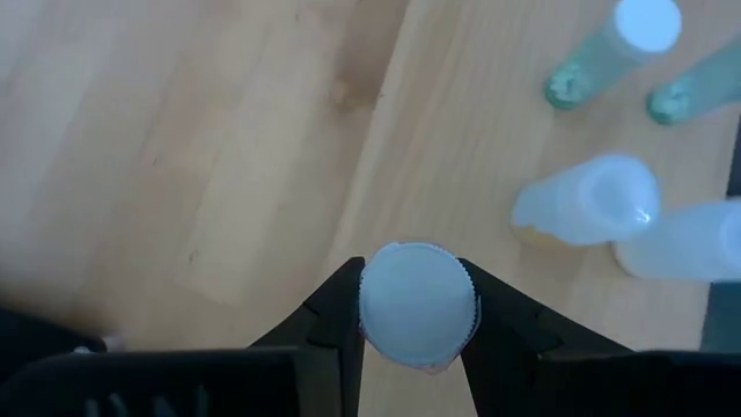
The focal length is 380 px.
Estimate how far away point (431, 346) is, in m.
0.08
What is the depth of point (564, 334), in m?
0.06
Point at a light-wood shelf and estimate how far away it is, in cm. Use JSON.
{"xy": [208, 151], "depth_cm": 23.7}
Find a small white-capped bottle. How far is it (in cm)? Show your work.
Location: (417, 304)
Opposite edges: (419, 242), (419, 370)
Apparent size = 370 − 242 = 128 px
Actual size ≈ 2.7 cm
Depth = focal length × actual size / apparent size = 380 × 2.7 / 128 = 8.0 cm
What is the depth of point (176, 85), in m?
0.24
